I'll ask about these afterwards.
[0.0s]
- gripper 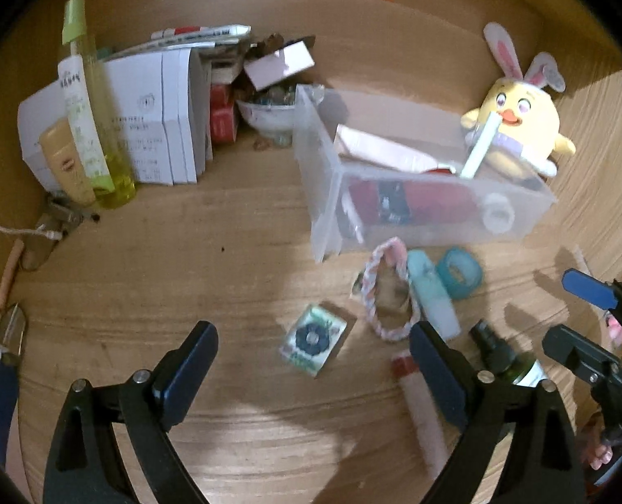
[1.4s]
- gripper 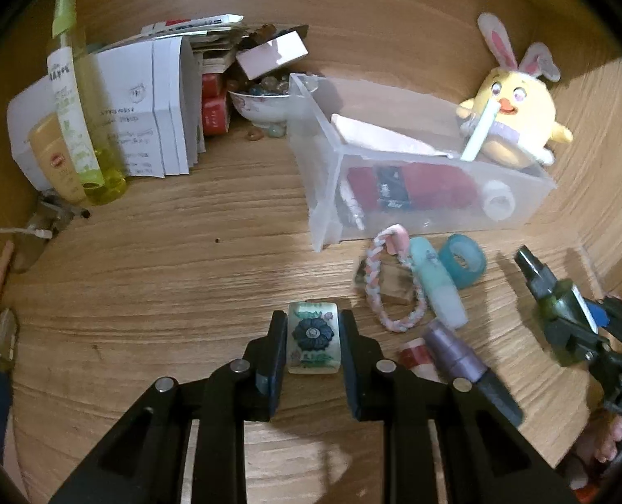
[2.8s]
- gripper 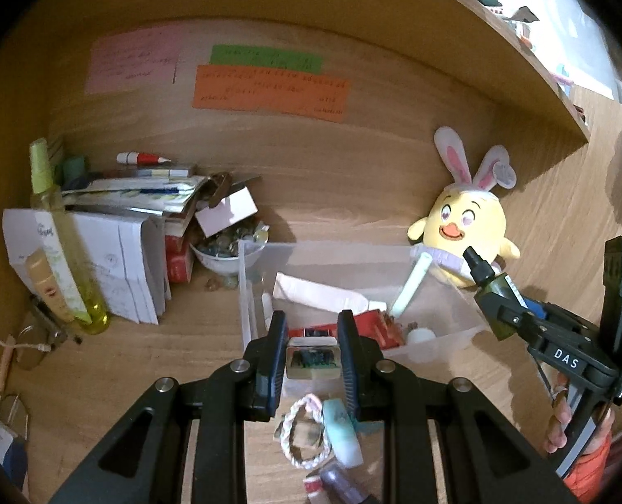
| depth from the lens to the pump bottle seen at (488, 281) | 18 cm |
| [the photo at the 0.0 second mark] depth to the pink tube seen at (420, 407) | 11 cm |
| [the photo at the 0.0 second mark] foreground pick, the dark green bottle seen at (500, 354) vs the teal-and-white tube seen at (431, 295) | The dark green bottle |
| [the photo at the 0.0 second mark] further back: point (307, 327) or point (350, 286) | Point (350, 286) |
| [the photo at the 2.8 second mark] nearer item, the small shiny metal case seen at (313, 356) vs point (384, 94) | The small shiny metal case seen at (313, 356) |
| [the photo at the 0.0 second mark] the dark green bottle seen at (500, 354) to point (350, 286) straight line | 11 cm |
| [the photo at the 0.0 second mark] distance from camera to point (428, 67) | 29 cm |
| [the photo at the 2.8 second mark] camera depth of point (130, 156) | 26 cm |
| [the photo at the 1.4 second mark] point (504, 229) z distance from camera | 21 cm |
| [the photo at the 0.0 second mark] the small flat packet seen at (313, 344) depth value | 13 cm |
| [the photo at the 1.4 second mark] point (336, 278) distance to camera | 16 cm |
